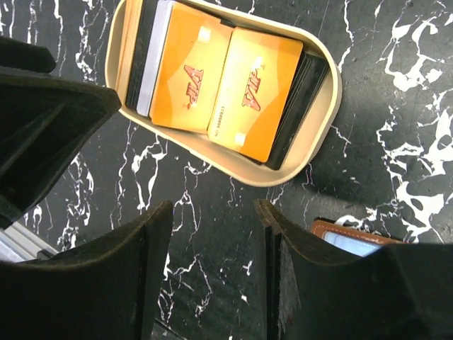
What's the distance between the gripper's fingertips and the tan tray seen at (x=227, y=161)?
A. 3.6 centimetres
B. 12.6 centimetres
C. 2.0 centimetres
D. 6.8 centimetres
D
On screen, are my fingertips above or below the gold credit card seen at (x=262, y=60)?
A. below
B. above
A
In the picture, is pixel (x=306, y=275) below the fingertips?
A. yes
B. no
A
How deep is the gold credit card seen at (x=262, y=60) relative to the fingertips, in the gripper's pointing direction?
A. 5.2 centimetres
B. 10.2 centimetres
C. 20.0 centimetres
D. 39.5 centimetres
B
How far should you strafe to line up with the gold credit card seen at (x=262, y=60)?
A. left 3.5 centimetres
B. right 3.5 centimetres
B
